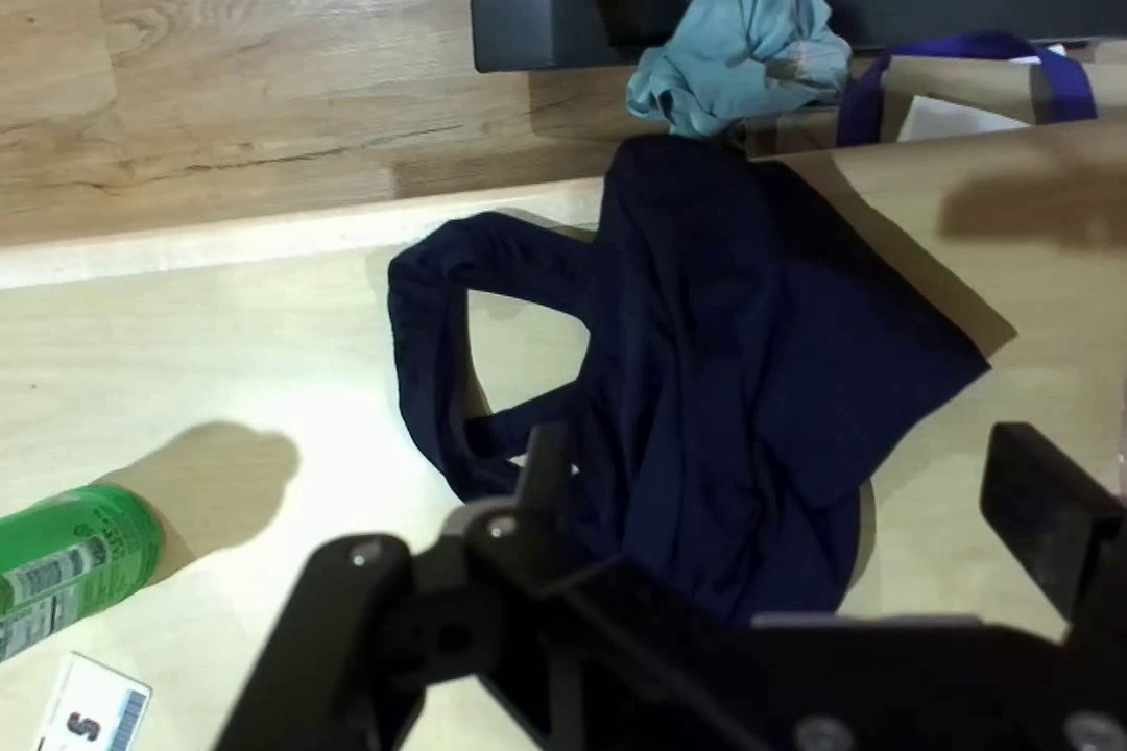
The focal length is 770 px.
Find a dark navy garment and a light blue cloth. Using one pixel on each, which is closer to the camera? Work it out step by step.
Dark navy garment: pixel (696, 365), depth: about 34.3 cm
Light blue cloth: pixel (745, 67), depth: about 61.5 cm
Compare the depths: 34.3 < 61.5
Closer: dark navy garment
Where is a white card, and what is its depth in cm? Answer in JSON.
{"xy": [92, 710], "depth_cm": 44.8}
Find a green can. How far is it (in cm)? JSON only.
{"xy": [61, 563], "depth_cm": 36.1}
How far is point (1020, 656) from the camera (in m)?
0.091
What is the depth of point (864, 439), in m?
0.358
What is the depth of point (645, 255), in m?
0.358
